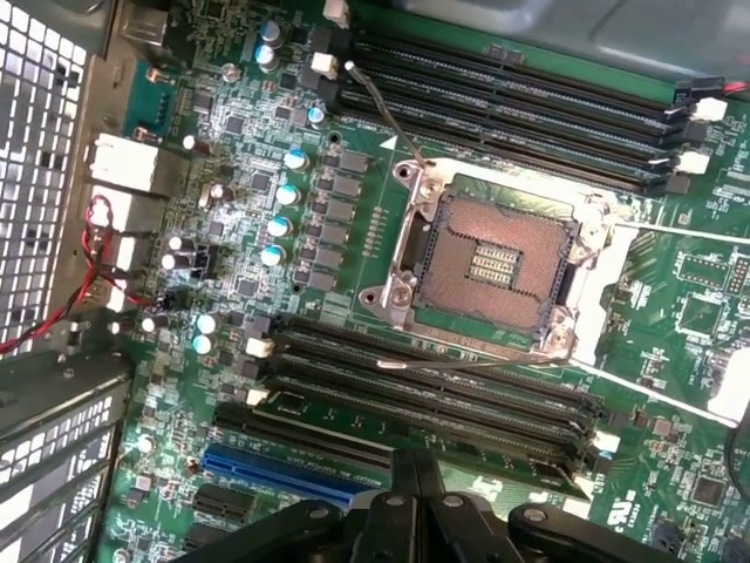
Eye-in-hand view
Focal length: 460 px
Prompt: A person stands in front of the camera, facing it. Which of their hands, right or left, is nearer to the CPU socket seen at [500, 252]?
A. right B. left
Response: B

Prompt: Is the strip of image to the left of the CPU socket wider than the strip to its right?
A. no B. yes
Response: B

